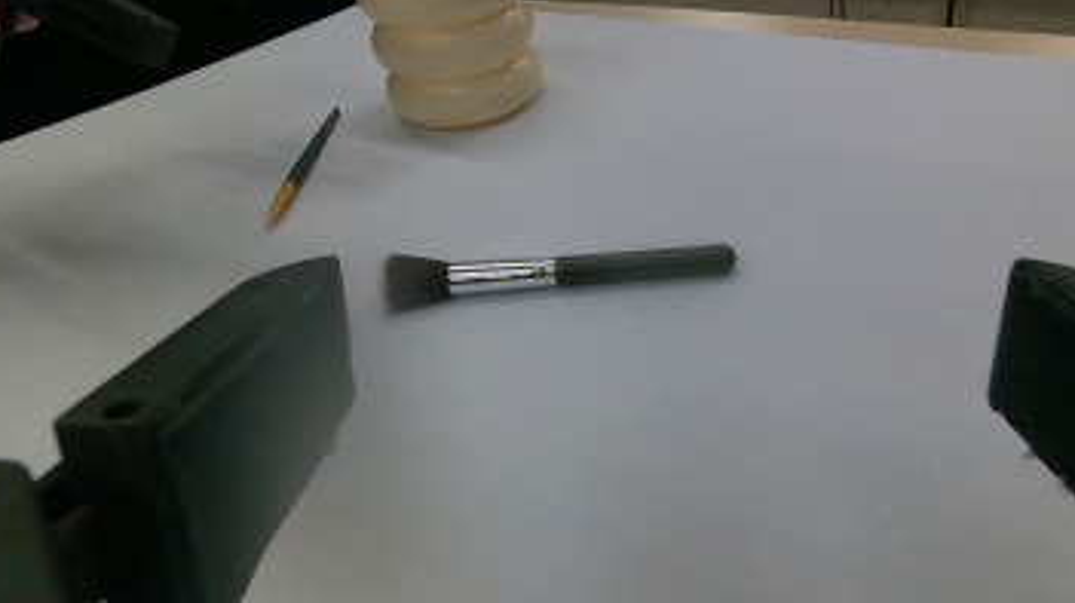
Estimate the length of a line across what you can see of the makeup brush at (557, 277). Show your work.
True size ≈ 14.1 cm
Endpoints: (386, 283), (723, 273)
Apparent size = √((723 - 386)² + (283 - 273)²) = 337 px
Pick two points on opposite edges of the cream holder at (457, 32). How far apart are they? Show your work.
True size ≈ 9.6 cm
Endpoints: (374, 46), (531, 20)
Apparent size = √((531 - 374)² + (46 - 20)²) = 159 px
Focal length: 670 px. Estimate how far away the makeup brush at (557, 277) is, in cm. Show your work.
Depth = focal length · true size / apparent size = 670 · 14.1 / 337 = 28.0 cm
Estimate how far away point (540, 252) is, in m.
0.301
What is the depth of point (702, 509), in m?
0.189
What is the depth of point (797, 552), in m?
0.175
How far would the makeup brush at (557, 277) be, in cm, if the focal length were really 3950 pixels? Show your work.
Depth = focal length · true size / apparent size = 3950 · 14.1 / 337 = 165.3 cm
